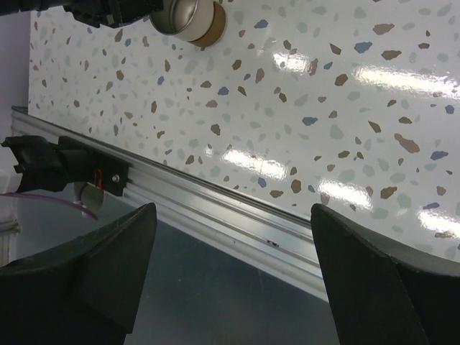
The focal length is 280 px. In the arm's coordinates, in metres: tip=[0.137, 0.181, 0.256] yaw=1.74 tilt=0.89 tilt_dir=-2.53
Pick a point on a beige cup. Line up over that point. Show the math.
Beige cup: at (195, 21)
Going straight down, the gripper lands at: (324, 174)
Error right in the picture ~ -0.141 m
Error up in the picture ~ 0.188 m
Picture right, in the arm's axes = (cos(yaw), sin(yaw)) = (cos(1.74), sin(1.74)) = (-0.168, 0.986)
Picture up, in the arm's axes = (-sin(yaw), cos(yaw)) = (-0.986, -0.168)
Move = error right * picture right + error up * picture up = -0.141 * (-0.168, 0.986) + 0.188 * (-0.986, -0.168) = (-0.162, -0.171) m
Goal = tip + move = (0.137, 0.181) + (-0.162, -0.171) = (-0.025, 0.010) m
Length of the move = sqrt((-0.162)**2 + (-0.171)**2) = 0.236 m
Lined up before moving (within 0.02 m)? 0.236 >= 0.02, so no
